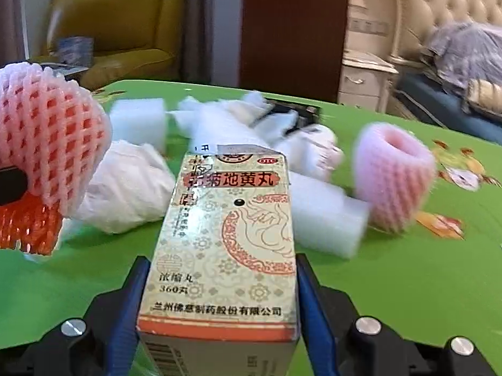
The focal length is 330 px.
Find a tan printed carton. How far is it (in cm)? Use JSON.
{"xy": [218, 312], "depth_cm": 9.4}
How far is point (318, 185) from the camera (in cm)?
25.2
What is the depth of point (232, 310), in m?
0.095
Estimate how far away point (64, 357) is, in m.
0.062
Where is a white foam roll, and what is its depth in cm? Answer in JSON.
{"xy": [329, 222], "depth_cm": 23.0}
